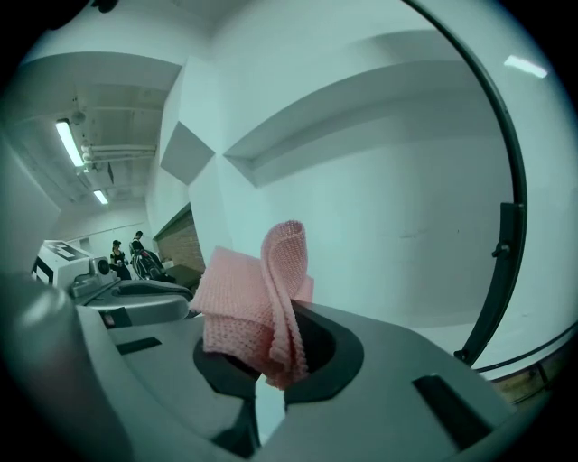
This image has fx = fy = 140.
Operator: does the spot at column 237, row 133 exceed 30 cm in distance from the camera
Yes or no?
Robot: yes
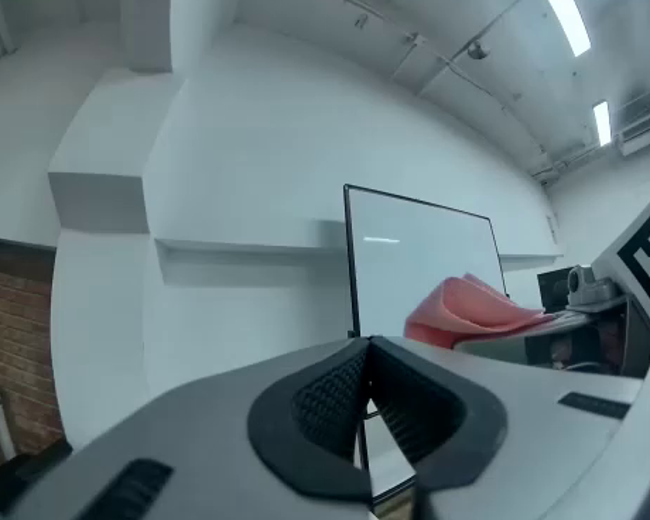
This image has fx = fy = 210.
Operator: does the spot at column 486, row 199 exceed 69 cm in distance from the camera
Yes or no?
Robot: yes
